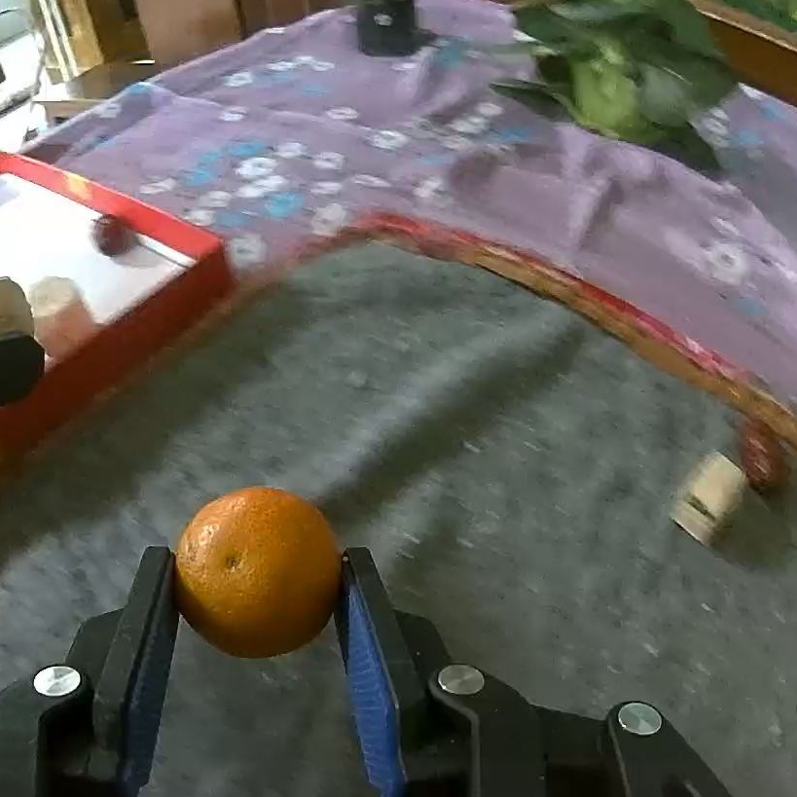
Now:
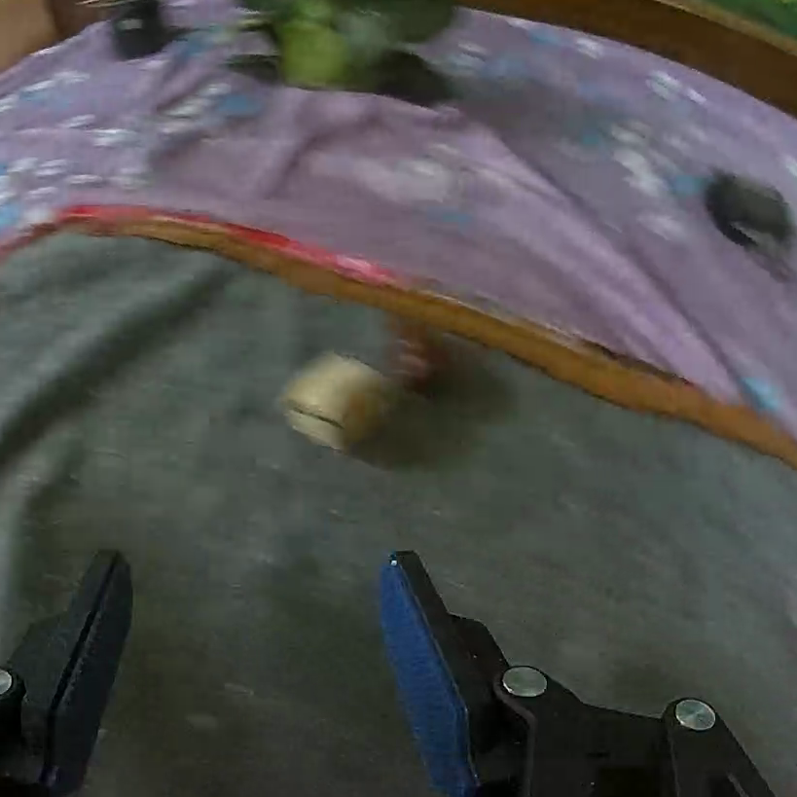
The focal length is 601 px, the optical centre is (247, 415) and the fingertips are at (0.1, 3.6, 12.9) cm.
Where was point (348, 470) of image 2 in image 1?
[712, 566]
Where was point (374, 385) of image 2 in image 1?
[742, 485]
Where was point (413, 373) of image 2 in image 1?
[760, 475]
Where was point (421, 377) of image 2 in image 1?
[766, 479]
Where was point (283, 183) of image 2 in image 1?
[594, 235]
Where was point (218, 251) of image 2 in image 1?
[566, 303]
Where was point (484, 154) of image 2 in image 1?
[766, 242]
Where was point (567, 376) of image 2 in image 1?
out of view
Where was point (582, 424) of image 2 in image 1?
out of view
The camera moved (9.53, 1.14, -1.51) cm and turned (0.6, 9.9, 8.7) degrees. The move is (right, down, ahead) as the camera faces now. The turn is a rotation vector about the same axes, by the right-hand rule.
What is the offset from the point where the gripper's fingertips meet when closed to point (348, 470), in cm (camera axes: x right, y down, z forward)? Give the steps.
In image 1: (712, 566)
Lens distortion: too large to triangulate
Estimated depth ≈ 18.6 cm
Right of the camera = (x − centre x) × depth ÷ focal length = (348 − 247) × 18.6 ÷ 601 = 3.1 cm
Down from the camera = (y − centre y) × depth ÷ focal length = (470 − 415) × 18.6 ÷ 601 = 1.7 cm
From the fingertips = (right, down, depth) − fingertips = (3.1, 1.7, 18.6) − (0.1, 3.6, 12.9) = (3.0, -1.9, 5.7) cm
Is that point where the fingertips would close? no
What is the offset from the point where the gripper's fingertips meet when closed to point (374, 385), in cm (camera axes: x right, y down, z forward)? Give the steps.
In image 1: (742, 485)
Lens distortion: too large to triangulate
Estimated depth ≈ 18.5 cm
Right of the camera = (x − centre x) × depth ÷ focal length = (374 − 247) × 18.5 ÷ 601 = 3.9 cm
Down from the camera = (y − centre y) × depth ÷ focal length = (385 − 415) × 18.5 ÷ 601 = -0.9 cm
From the fingertips = (right, down, depth) − fingertips = (3.9, -0.9, 18.5) − (0.1, 3.6, 12.9) = (3.8, -4.5, 5.6) cm
Is that point where the fingertips would close? no
